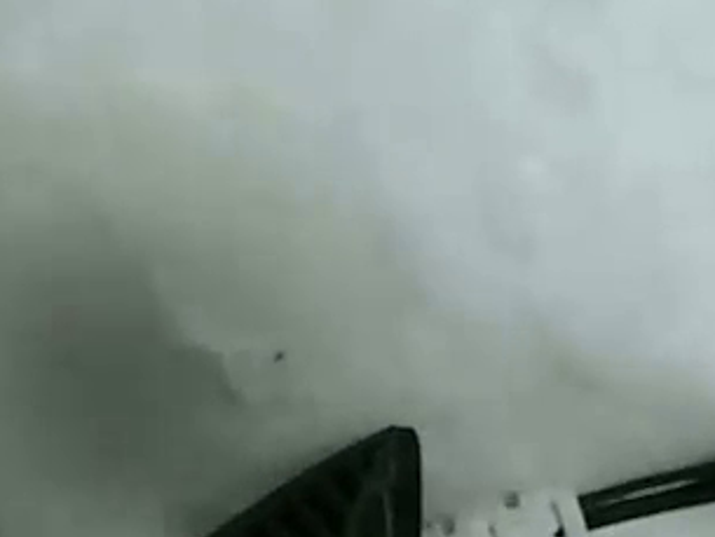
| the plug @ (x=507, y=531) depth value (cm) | 13.4 |
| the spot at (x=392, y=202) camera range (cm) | 11.0 |
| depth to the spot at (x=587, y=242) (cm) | 11.1 |
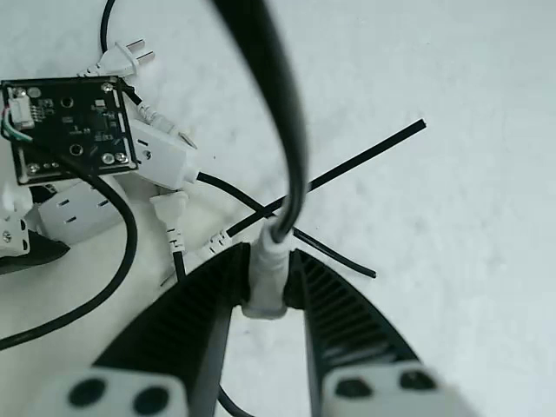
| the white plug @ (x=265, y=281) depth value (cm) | 12.4 |
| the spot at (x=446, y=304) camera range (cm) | 24.9 |
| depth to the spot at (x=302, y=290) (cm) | 11.3 |
